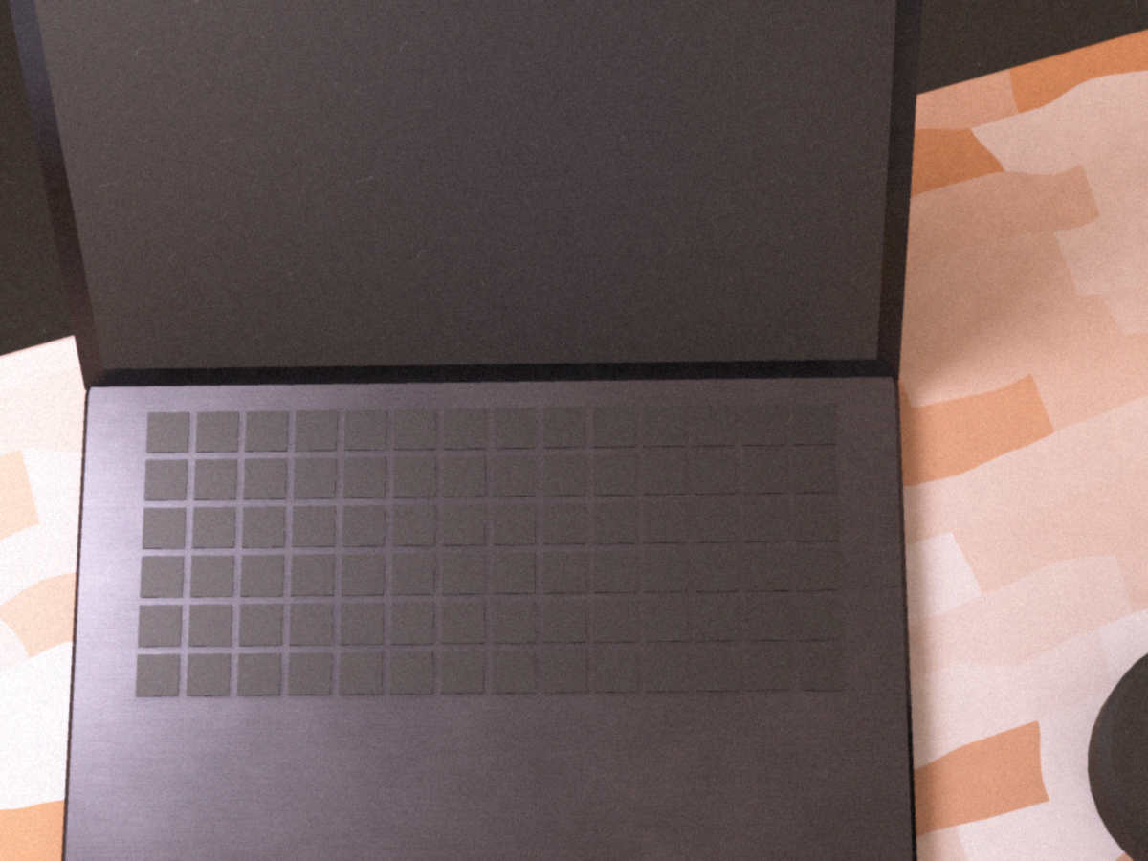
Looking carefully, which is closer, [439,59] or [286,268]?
[439,59]

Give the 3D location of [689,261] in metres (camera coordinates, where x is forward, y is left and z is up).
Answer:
(1.051, -0.043, 0.062)

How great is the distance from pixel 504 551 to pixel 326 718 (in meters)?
0.091

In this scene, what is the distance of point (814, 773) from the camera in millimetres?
1045

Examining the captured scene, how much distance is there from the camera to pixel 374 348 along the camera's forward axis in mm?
1082

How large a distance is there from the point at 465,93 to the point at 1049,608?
29.5 centimetres

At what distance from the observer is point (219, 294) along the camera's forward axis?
1065mm

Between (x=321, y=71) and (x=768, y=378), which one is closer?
(x=321, y=71)

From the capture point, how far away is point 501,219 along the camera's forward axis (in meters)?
1.039

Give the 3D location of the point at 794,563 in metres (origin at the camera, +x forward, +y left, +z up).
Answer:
(1.068, -0.083, -0.050)

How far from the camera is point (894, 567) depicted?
1067mm

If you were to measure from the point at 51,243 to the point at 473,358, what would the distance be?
1009 millimetres

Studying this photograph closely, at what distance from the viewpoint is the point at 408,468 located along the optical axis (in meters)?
1.083

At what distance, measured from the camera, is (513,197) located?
1.032 m

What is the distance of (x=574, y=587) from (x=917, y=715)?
0.448 ft

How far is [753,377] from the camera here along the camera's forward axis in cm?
109.0
